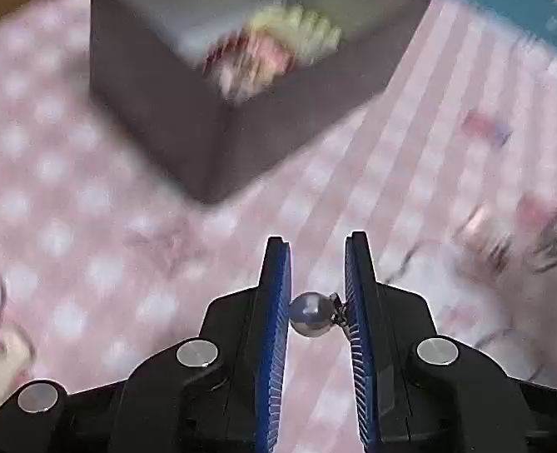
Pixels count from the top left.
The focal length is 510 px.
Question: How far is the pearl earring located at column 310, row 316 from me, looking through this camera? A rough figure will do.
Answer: 12 cm

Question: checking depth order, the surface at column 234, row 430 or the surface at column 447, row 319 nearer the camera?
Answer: the surface at column 234, row 430

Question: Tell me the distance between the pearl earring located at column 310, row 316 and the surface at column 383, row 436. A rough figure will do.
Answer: 5 cm

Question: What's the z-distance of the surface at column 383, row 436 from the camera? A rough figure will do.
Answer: 7 cm

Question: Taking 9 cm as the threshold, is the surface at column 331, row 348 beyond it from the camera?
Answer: yep

